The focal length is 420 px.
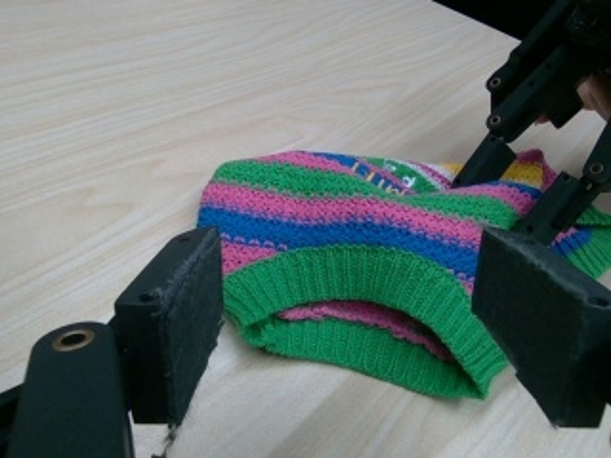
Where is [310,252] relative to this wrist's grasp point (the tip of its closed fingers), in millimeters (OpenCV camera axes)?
(-10, 3, 62)

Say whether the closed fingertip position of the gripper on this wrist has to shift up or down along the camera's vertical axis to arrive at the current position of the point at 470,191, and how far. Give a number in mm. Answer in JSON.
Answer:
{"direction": "up", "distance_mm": 25}

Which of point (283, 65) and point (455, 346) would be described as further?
point (283, 65)

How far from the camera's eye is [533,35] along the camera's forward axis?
0.208 m

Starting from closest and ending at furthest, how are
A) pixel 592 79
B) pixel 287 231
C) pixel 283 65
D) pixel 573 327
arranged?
pixel 573 327, pixel 287 231, pixel 592 79, pixel 283 65

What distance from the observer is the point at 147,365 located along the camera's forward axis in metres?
0.071

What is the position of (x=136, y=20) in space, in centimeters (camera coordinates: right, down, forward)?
(-14.0, -17.3, 34.4)

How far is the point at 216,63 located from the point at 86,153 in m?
0.131

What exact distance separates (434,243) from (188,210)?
0.119 meters

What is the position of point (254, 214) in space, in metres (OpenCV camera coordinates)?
(-0.022, -0.006, 0.183)

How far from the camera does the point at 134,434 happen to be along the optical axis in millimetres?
139

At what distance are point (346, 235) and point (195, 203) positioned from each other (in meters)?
0.084

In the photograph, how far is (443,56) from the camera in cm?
38.2

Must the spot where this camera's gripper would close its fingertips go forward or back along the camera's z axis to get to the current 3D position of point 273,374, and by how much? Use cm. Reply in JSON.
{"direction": "forward", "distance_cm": 4.6}

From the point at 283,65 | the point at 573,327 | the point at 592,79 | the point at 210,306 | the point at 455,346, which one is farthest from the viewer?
the point at 283,65

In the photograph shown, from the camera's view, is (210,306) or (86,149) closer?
(210,306)

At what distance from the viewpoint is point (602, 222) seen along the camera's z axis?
0.215 meters

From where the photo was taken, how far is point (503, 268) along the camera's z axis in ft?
0.293

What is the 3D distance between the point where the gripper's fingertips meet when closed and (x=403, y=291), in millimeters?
61

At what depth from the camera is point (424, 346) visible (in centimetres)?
16.7

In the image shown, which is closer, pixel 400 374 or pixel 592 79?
pixel 400 374

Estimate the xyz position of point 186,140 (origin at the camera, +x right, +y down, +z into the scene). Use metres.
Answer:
(-0.071, -0.053, 0.246)

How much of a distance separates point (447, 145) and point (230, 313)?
0.193 meters

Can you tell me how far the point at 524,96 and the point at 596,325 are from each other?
175 mm

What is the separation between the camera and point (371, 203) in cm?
17.7

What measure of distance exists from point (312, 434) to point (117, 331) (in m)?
0.100

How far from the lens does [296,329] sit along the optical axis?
16.9 centimetres
